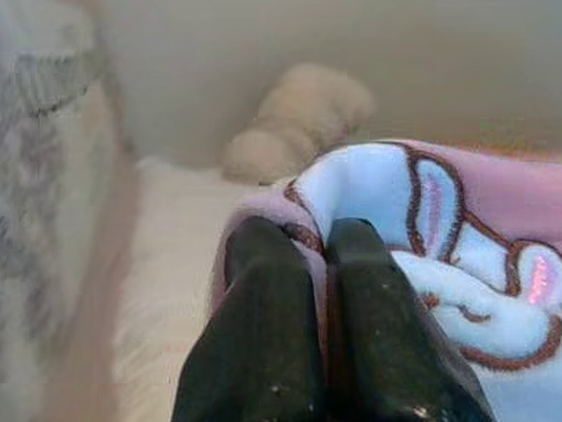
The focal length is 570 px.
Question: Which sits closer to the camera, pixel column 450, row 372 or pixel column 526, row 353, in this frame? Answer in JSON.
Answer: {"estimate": "pixel column 450, row 372"}

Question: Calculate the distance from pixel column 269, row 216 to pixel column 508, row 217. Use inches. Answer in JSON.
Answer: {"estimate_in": 2.2}

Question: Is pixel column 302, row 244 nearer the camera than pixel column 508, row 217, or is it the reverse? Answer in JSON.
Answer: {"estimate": "pixel column 302, row 244"}

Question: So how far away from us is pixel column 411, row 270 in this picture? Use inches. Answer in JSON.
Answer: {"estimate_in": 4.3}

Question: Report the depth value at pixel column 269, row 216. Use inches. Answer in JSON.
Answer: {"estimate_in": 3.8}

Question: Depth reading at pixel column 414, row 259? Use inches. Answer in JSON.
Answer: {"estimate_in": 4.4}

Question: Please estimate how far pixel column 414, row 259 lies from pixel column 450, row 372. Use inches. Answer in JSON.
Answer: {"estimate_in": 1.9}

